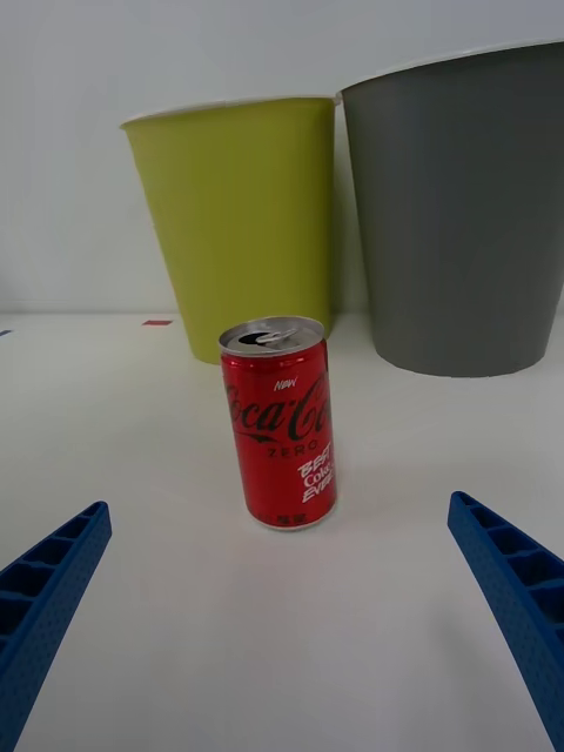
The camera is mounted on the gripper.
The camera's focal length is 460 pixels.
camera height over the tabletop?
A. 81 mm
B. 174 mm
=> B
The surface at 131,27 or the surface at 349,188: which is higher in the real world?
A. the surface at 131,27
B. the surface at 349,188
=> A
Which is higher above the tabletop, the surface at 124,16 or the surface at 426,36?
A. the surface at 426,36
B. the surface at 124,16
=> B
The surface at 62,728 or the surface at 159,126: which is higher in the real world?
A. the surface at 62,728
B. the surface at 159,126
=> B
